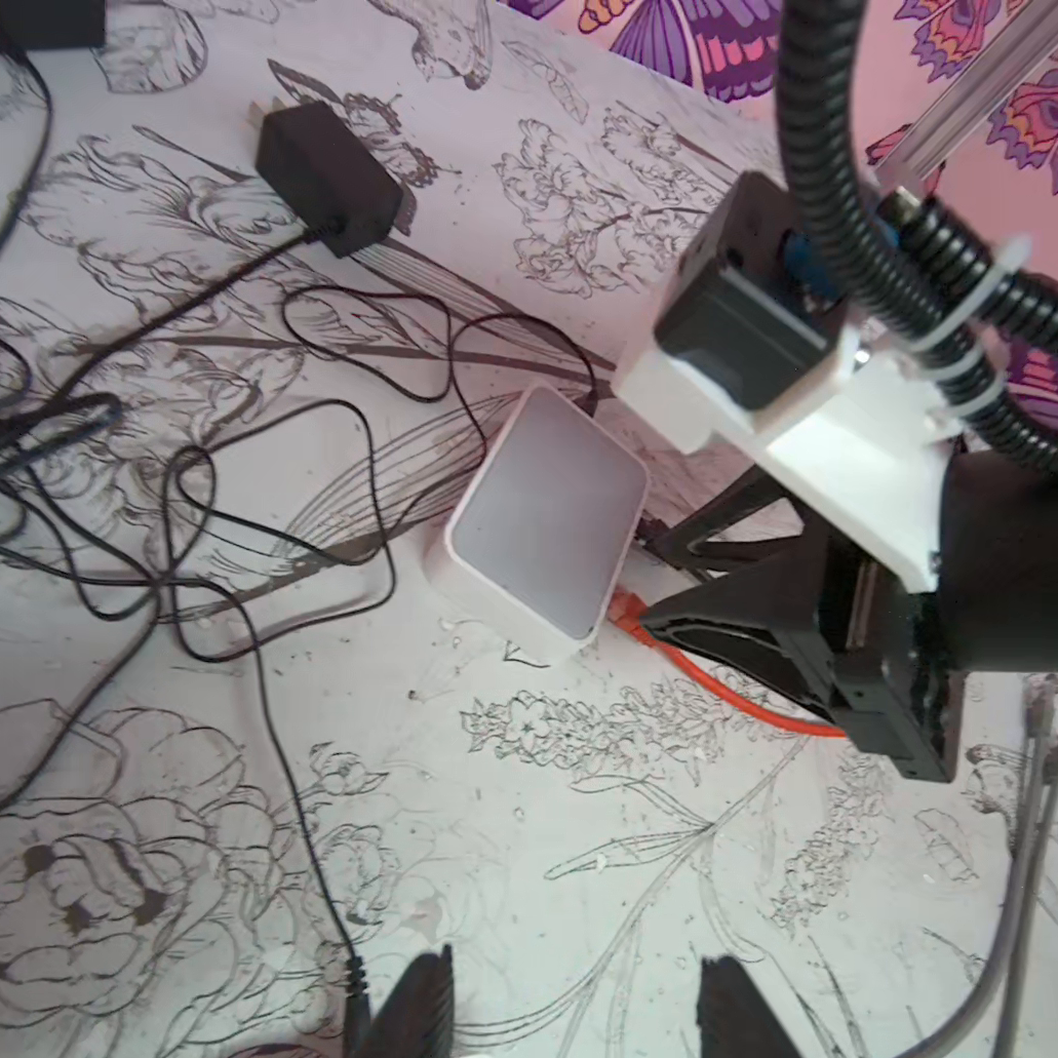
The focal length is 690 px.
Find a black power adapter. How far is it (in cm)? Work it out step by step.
Location: (317, 164)
Endpoints: (291, 209), (361, 142)
Apparent size = √((361 - 291)² + (209 - 142)²) = 97 px
Actual size ≈ 4.0 cm
Distance = focal length × actual size / apparent size = 690 × 4.0 / 97 = 28.5 cm
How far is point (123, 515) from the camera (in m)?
0.217
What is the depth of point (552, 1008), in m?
0.229
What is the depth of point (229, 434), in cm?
24.5
